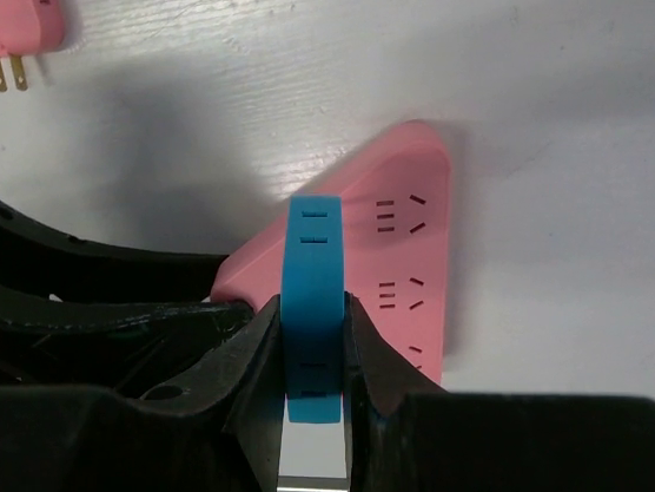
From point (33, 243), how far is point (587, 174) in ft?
0.844

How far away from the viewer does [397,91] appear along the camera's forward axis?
0.212m

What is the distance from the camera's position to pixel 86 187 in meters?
0.271

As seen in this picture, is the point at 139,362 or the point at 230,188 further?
the point at 230,188

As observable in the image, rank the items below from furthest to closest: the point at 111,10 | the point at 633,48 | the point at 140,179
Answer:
1. the point at 140,179
2. the point at 111,10
3. the point at 633,48

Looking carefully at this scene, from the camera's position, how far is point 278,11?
0.675 ft

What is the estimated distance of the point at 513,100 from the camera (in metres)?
0.204

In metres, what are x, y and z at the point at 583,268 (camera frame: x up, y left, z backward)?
(-0.012, -0.132, -0.235)

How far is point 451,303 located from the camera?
26.0cm

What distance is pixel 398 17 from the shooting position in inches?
7.78

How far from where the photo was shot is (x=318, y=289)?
11.7 cm

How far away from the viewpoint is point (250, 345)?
0.102m

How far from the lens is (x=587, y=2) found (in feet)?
0.598

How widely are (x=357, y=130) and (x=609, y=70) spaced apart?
11.0 centimetres

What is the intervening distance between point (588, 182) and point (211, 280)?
19.5 cm

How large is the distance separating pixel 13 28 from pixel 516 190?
251mm

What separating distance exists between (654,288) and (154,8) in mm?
282

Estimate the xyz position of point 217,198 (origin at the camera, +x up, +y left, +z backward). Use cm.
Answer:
(2.6, 6.1, -25.7)

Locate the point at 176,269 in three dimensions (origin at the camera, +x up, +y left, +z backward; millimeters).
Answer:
(-12, 79, -242)

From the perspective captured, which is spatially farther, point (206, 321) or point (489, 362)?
point (489, 362)

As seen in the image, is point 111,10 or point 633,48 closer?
point 633,48

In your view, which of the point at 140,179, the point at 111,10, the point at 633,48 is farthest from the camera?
the point at 140,179

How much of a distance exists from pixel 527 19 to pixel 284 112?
114 millimetres
